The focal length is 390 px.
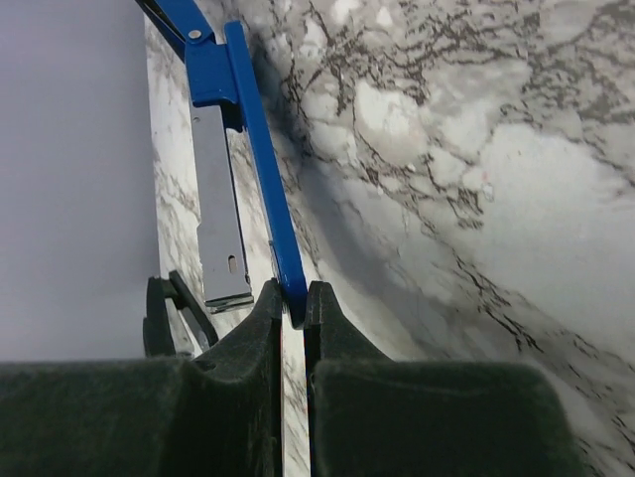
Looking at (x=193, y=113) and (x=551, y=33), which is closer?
(x=551, y=33)

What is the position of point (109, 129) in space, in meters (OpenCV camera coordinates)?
(-0.253, -0.133, 0.466)

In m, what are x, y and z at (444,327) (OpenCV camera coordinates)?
(0.041, 0.028, 0.127)

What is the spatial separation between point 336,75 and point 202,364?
0.122 m

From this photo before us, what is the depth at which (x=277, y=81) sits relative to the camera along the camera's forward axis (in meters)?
0.192

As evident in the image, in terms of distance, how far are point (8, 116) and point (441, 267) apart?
1.607ft

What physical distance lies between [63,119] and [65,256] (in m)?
0.184

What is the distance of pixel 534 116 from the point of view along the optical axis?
9.3 centimetres

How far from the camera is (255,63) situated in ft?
0.681

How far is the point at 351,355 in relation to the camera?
0.261ft

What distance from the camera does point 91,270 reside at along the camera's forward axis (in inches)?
21.44

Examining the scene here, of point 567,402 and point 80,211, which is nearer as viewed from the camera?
point 567,402

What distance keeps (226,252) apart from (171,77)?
0.270 m

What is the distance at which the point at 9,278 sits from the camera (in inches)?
19.39

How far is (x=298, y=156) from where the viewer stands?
0.187 metres

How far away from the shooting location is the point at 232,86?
0.176 m

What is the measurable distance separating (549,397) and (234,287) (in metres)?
0.119

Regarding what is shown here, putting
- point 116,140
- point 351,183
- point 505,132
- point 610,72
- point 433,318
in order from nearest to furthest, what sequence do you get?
point 610,72
point 505,132
point 433,318
point 351,183
point 116,140

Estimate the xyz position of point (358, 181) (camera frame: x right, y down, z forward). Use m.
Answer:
(0.015, -0.023, 0.152)

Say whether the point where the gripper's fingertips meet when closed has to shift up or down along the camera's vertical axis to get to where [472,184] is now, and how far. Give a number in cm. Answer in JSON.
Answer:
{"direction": "up", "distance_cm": 3.4}

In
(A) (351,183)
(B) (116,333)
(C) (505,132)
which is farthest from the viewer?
(B) (116,333)

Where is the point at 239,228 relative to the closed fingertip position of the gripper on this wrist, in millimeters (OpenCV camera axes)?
(-24, -23, 2)

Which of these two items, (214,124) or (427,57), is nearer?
(427,57)

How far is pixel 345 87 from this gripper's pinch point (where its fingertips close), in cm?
7.8

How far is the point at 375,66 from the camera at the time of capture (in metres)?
0.134

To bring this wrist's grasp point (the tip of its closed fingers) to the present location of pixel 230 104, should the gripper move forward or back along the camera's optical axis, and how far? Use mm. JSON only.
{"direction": "forward", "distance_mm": 27}

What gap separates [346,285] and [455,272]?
6.0 centimetres
